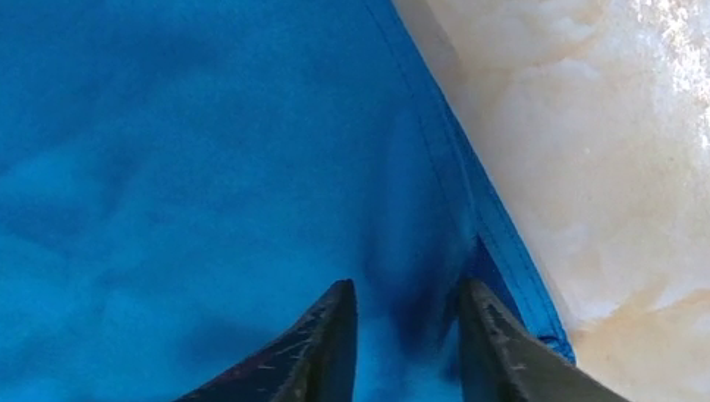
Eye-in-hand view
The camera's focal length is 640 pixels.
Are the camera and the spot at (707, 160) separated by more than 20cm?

No

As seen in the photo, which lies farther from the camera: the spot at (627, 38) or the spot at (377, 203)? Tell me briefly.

The more distant is the spot at (377, 203).

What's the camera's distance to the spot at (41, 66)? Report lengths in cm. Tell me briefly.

Roughly 15.8cm from the viewpoint.

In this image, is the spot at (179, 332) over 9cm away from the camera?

Yes

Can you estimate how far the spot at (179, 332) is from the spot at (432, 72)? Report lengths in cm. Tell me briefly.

10.1cm or so.

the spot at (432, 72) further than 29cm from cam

No

